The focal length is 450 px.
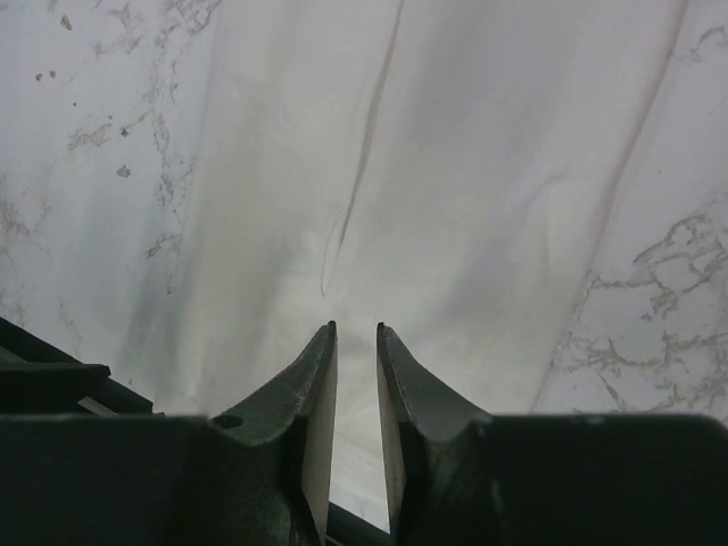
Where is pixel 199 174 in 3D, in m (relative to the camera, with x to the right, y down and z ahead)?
(-0.098, -0.060, 0.266)

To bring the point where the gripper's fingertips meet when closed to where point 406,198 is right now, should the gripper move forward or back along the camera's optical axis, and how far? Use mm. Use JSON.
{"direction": "forward", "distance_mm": 81}

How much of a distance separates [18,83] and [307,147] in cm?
22.3

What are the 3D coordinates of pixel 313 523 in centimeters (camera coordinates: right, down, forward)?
(-0.8, 4.1, 7.3)

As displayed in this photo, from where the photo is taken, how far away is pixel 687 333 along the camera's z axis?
198mm

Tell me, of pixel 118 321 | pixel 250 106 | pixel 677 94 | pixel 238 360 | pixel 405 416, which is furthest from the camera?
pixel 118 321

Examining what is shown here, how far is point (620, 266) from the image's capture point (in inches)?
8.01

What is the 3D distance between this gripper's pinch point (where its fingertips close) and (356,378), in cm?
10.7

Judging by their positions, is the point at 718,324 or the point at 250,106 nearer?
the point at 718,324

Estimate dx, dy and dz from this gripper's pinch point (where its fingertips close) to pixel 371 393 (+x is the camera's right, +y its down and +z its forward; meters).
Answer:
(0.007, 0.046, 0.099)

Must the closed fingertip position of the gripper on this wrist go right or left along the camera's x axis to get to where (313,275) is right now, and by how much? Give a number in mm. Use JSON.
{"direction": "left", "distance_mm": 25}

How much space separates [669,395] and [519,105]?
0.152 metres

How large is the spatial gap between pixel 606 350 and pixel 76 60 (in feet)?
1.171

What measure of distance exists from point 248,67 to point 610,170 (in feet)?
0.643

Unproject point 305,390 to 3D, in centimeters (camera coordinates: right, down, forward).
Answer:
(-1.2, 2.4, 9.1)

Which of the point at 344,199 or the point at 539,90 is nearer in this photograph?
the point at 539,90

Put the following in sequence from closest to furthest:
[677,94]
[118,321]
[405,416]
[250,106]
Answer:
[405,416] → [677,94] → [250,106] → [118,321]

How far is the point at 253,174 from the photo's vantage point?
0.837 feet

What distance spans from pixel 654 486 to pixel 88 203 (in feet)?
1.115

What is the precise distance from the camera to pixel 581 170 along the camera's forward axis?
20.4cm

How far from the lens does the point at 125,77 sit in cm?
27.5

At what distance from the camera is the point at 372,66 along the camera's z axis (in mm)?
227

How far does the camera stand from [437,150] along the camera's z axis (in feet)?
0.729

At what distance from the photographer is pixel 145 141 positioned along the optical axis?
27.6cm

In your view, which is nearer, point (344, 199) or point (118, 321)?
point (344, 199)

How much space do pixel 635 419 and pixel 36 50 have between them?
0.388m

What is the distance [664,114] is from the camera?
192 mm
